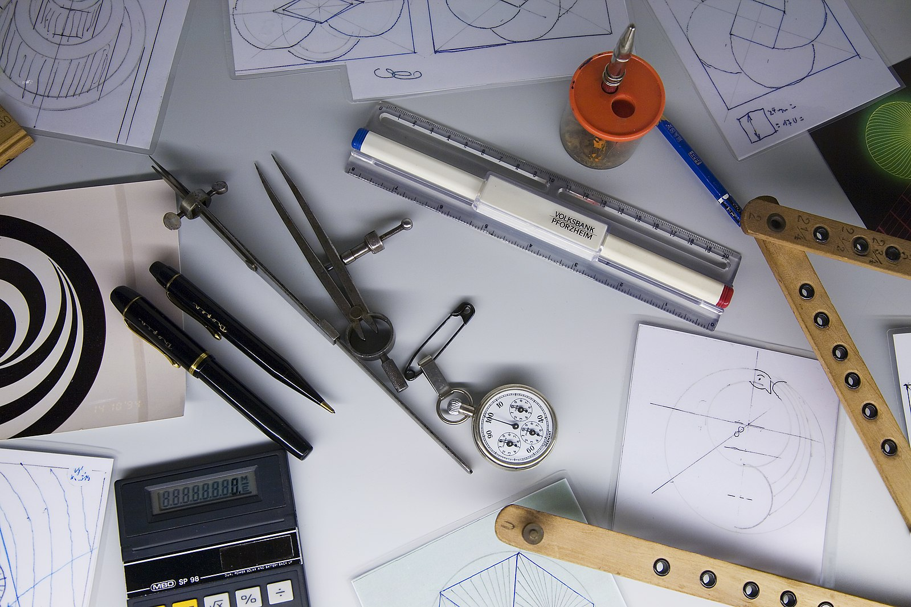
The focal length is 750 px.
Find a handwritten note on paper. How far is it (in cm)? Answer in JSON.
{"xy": [727, 452], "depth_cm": 38.1}
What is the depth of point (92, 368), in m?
0.381
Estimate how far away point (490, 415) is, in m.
0.375
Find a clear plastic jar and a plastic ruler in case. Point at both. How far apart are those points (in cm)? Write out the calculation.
Clear plastic jar: at (609, 112), depth ≈ 35.9 cm
Plastic ruler in case: at (546, 214), depth ≈ 37.7 cm
Gap in the image plane ≈ 5.5 cm
Depth gap = 37.7 − 35.9 = 1.8 cm
Total distance = √(gap in the image plane² + depth gap²) = √(5.5² + 1.8²) = 5.8 cm
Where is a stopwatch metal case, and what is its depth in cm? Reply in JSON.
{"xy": [483, 412], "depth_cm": 37.4}
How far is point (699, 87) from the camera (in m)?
0.401
